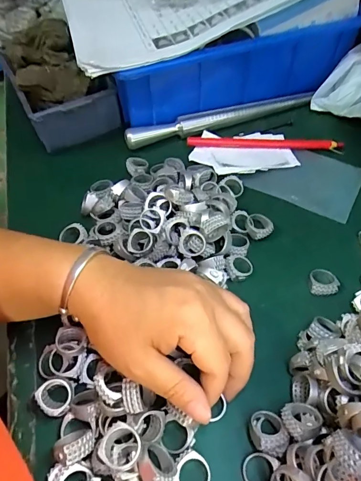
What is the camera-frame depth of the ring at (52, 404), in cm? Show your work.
Opposite edges: (33, 396), (74, 396)
Real size across the line of sight: about 2.7 cm
Apparent size = 74 - 33 = 41 px
Focal length: about 380 px
Distance = focal length * real size / apparent size = 380 * 2.7 / 41 = 25.0 cm
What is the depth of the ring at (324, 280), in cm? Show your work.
Opposite edges: (309, 282), (340, 282)
Real size across the line of sight: about 2.5 cm
Apparent size = 340 - 309 = 31 px
Distance = focal length * real size / apparent size = 380 * 2.5 / 31 = 30.6 cm
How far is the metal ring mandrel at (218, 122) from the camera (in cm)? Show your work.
Opposite edges: (124, 139), (312, 96)
Real size across the line of sight: about 21.3 cm
Apparent size = sqrt((312 - 124)^2 + (139 - 96)^2) = 193 px
Distance = focal length * real size / apparent size = 380 * 21.3 / 193 = 41.9 cm
